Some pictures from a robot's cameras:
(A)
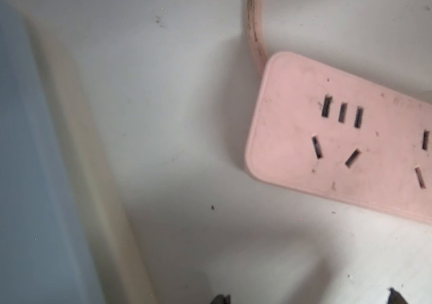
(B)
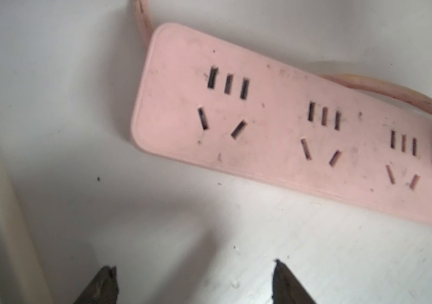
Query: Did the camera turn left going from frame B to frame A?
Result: yes
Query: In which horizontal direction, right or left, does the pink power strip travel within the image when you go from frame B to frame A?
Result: right
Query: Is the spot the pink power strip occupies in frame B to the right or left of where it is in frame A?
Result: left
